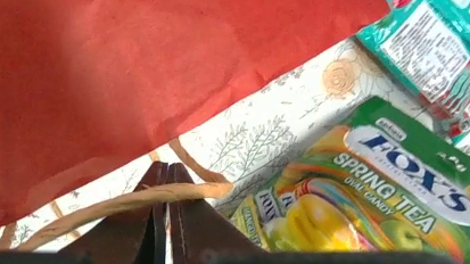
Operator: Is the green packet at (380, 184) still farther away than 5 inches along the line the tool tip is pointing? (Y/N)
Robot: N
Operator: how far left or right do the fingers have to go to be in line with the teal packet at (455, 39)
Robot: 8.5 inches to the right
Operator: Is the fingertip distance to the red paper bag at (39, 5) shorter than 2 inches? (Y/N)
Robot: N
Operator: The green packet at (380, 184) - right of the hand or not? (Y/N)
Robot: Y
